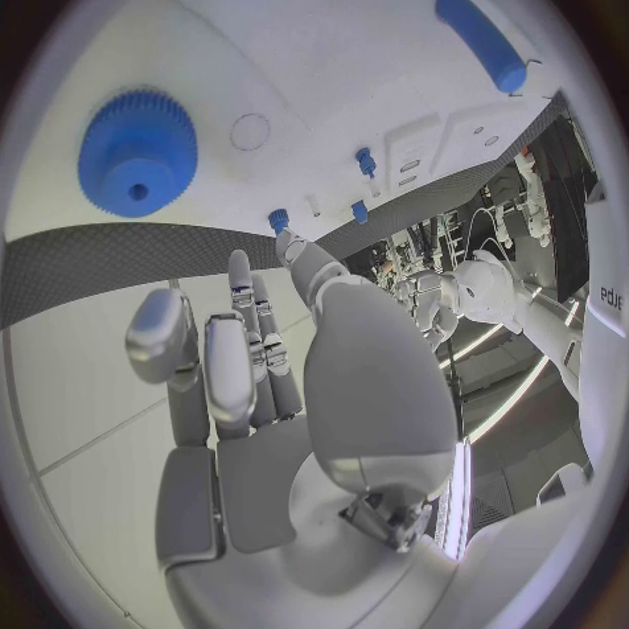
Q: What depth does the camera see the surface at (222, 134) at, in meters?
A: 0.070 meters from the camera.
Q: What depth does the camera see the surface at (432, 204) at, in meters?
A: 0.380 meters from the camera.
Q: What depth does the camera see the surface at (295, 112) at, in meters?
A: 0.077 meters from the camera.
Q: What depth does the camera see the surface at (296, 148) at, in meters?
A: 0.106 meters from the camera.
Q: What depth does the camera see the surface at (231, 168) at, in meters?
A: 0.098 meters from the camera.
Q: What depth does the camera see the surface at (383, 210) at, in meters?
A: 0.330 meters from the camera.
